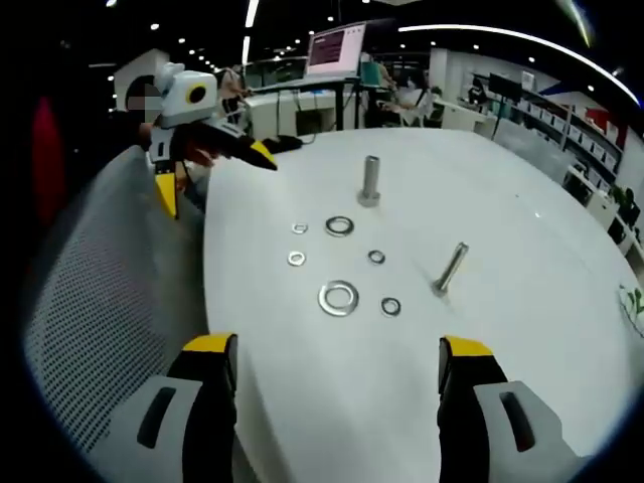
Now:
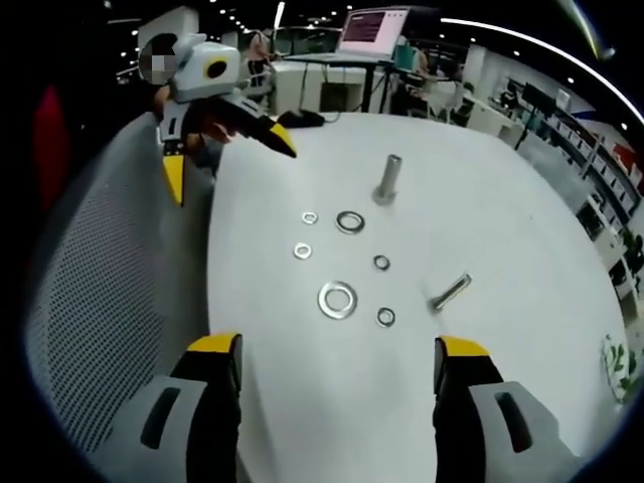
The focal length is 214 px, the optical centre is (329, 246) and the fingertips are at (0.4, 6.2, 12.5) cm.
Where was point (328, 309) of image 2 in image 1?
[330, 308]
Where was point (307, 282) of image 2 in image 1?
[304, 286]
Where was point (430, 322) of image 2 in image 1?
[437, 304]
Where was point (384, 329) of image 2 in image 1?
[391, 319]
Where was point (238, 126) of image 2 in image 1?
[221, 148]
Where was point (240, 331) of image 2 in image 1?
[236, 332]
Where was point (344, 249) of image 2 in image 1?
[337, 250]
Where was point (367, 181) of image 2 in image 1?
[350, 186]
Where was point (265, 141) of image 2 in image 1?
[246, 158]
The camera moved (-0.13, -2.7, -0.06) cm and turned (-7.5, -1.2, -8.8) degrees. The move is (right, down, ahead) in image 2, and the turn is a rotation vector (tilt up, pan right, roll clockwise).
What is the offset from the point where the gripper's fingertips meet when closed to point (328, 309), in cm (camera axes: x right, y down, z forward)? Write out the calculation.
Same point in image 1: (330, 308)
Lens distortion: small
With the camera's turn undone = (330, 308) rotated by (7.5, 1.2, 8.8) degrees = (327, 278)
Disparity in y = 278 - 309 = -31 px
Pixels from centre = 278 - 246 = 32 px
Depth = (focal length * move down - pixels from centre * move ahead) / disparity = (214 * (-2.7) - 32 * (-0.06)) / (-31) = (-577.8 - (-1.92)) / (-31) = -575.88 / (-31) = 18.6 cm
Right of the camera ≈ -0.1 cm
Down from the camera ≈ 5.7 cm
Offset = (right, down, depth) - fingertips = (-0.1, 5.7, 18.6) - (0.4, 6.2, 12.5) = (-0.5, -0.5, 6.1) cm
Would the fingertips close on that exact spot? no
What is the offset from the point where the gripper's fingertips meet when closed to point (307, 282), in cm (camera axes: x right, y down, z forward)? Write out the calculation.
Same point in image 1: (304, 286)
Lens distortion: small
With the camera's turn undone = (304, 286) rotated by (7.5, 1.2, 8.8) degrees = (305, 254)
Disparity in y = 254 - 282 = -28 px
Pixels from centre = 254 - 246 = 8 px
Depth = (focal length * move down - pixels from centre * move ahead) / disparity = (214 * (-2.7) - 8 * (-0.06)) / (-28) = (-577.8 - (-0.48)) / (-28) = -577.32 / (-28) = 20.6 cm
Right of the camera = (x - centre x) * depth / focal length = (307 - 329) * 20.6 / 214 = -2.1 cm
Down from the camera = (y - centre y) * depth / focal length = (282 - 246) * 20.6 / 214 = 3.5 cm
Offset = (right, down, depth) - fingertips = (-2.1, 3.5, 20.6) - (0.4, 6.2, 12.5) = (-2.5, -2.7, 8.1) cm
Would the fingertips close on that exact spot? no
